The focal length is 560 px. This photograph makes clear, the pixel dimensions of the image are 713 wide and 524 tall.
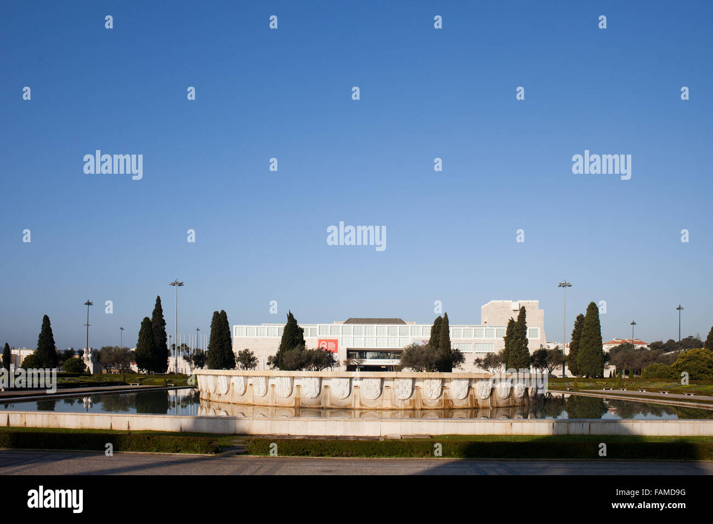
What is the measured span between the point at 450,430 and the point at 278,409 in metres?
13.3

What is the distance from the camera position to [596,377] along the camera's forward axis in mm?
68875

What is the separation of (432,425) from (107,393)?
95.5ft

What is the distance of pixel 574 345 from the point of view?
76938mm

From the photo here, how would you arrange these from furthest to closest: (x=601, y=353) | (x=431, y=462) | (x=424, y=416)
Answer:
1. (x=601, y=353)
2. (x=424, y=416)
3. (x=431, y=462)

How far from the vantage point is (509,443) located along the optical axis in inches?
637

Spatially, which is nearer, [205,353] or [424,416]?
[424,416]

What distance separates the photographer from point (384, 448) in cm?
1608

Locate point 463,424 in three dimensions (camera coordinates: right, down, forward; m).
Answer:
(3.78, 5.73, 19.83)

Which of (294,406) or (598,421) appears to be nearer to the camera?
(598,421)

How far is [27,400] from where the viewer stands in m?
32.3

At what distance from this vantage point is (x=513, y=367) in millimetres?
68000

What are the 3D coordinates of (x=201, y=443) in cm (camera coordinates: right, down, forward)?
(-454, 531, 1644)

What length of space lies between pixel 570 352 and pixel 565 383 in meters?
18.4

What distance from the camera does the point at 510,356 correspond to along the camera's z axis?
6938 cm

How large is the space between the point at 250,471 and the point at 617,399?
110 ft

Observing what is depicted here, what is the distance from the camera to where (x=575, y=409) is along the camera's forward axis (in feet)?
108

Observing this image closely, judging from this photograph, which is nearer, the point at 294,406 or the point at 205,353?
the point at 294,406

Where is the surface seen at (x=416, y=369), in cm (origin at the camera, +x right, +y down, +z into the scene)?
(719, 1295, 6800)

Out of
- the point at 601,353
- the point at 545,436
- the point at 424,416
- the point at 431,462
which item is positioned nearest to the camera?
the point at 431,462

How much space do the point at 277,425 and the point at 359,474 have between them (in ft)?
21.6

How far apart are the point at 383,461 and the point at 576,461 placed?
549cm

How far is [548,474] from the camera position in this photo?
46.5ft
